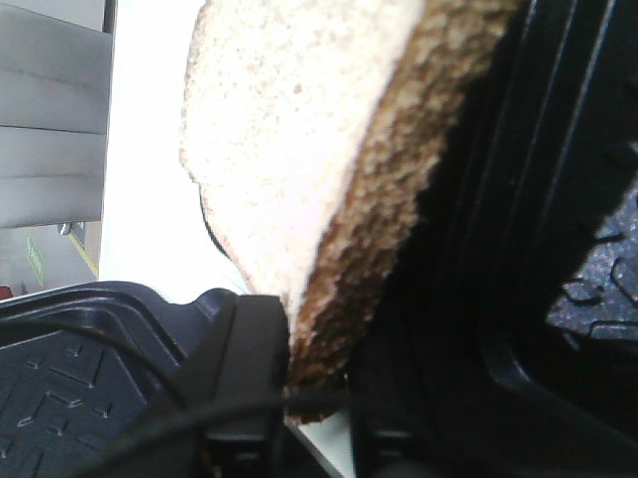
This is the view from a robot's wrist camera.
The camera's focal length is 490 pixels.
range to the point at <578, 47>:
9 centimetres
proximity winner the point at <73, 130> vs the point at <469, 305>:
The point at <469, 305>
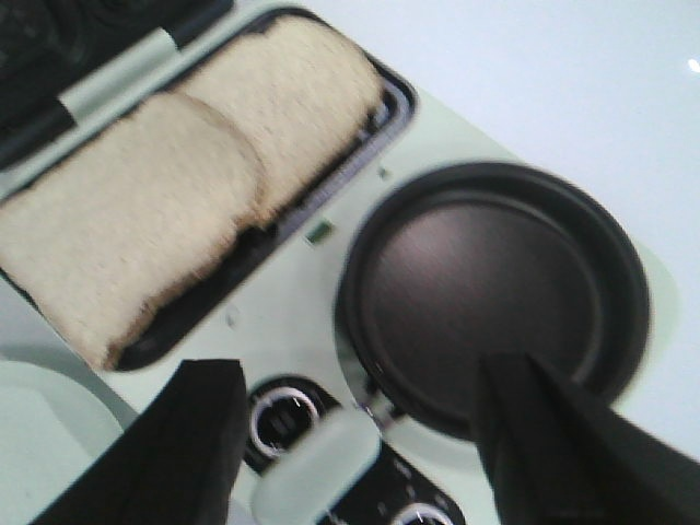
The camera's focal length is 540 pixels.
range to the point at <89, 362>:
26 centimetres
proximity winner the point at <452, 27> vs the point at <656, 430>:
The point at <656, 430>
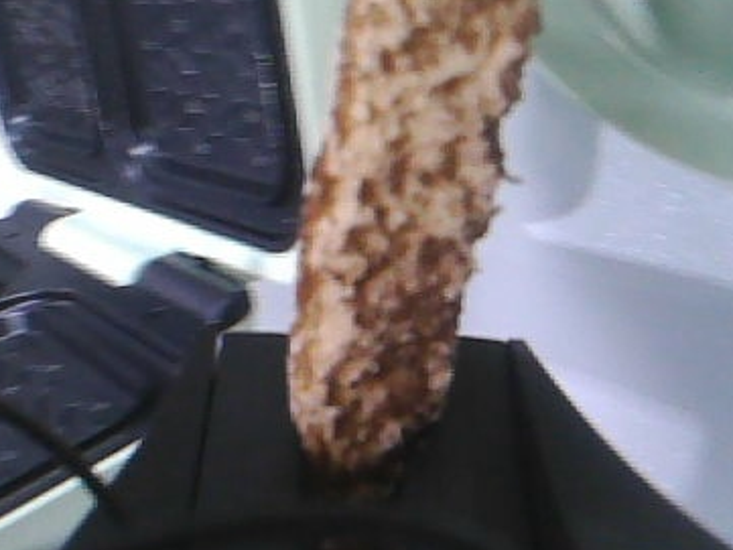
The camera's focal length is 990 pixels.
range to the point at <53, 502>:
22 centimetres
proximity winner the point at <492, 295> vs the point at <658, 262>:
The point at <658, 262>
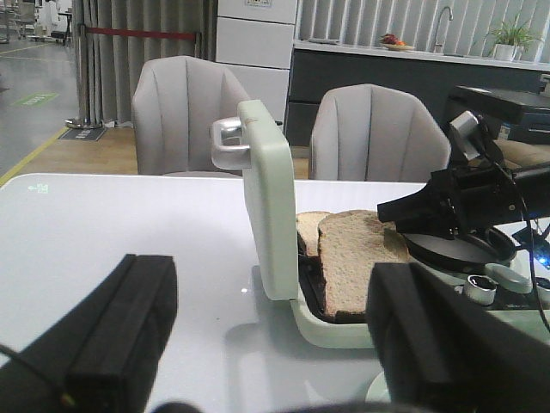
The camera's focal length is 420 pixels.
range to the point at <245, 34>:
308 centimetres
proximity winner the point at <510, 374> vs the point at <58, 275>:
The point at <510, 374>
